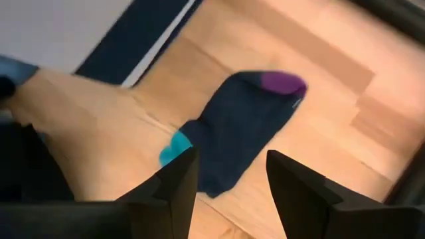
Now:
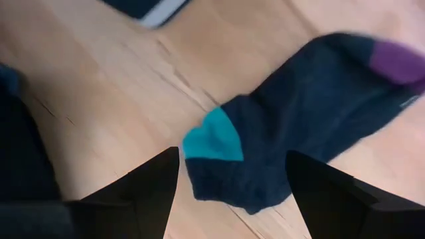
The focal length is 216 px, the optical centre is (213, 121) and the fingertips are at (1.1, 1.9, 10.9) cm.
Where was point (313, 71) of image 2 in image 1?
[231, 96]
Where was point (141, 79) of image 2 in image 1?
[127, 123]
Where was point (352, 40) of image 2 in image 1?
[247, 75]
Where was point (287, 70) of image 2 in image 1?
[217, 98]
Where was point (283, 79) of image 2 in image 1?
[215, 105]
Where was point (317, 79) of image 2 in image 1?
[234, 101]
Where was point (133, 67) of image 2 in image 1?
[120, 115]
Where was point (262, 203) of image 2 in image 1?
[219, 189]
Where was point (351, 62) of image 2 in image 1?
[251, 87]
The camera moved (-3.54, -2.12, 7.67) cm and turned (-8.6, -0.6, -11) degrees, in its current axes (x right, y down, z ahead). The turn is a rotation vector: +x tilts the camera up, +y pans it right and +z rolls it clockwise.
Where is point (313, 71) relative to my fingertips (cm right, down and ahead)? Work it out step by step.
Match in image 1: (231, 96)
Lens distortion: small
Without the rotation = (231, 96) rotated by (8.6, 0.6, 11) degrees = (242, 67)
Parallax in x = 242 − 313 = -71 px
Pixels from centre = 242 − 213 = 29 px
Depth = (focal length × move right − pixels from centre × move ahead) / parallax = (216 × (-3.54) − 29 × 7.67) / (-71) = (-764.64 − 222.43) / (-71) = -987.07 / (-71) = 13.9 cm
Right of the camera = (x − centre x) × depth / focal length = (313 − 213) × 13.9 / 216 = 6.4 cm
Down from the camera = (y − centre y) × depth / focal length = (71 − 121) × 13.9 / 216 = -3.2 cm
From the fingertips = (right, down, depth) − fingertips = (6.4, -3.2, 13.9) − (1.1, 1.9, 10.9) = (5.3, -5.1, 3.0) cm
Between the fingers? no
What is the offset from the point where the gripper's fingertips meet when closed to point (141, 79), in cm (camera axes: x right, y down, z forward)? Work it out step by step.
Match in image 1: (127, 123)
Lens distortion: small
Without the rotation = (127, 123) rotated by (8.6, 0.6, 11) degrees = (133, 74)
Parallax in x = 133 − 141 = -8 px, too small to triangulate
Estimated depth ≈ 15.8 cm
Right of the camera = (x − centre x) × depth / focal length = (141 − 213) × 15.8 / 216 = -5.3 cm
Down from the camera = (y − centre y) × depth / focal length = (79 − 121) × 15.8 / 216 = -3.1 cm
From the fingertips = (right, down, depth) − fingertips = (-5.3, -3.1, 15.8) − (1.1, 1.9, 10.9) = (-6.4, -5.0, 4.9) cm
Between the fingers? no
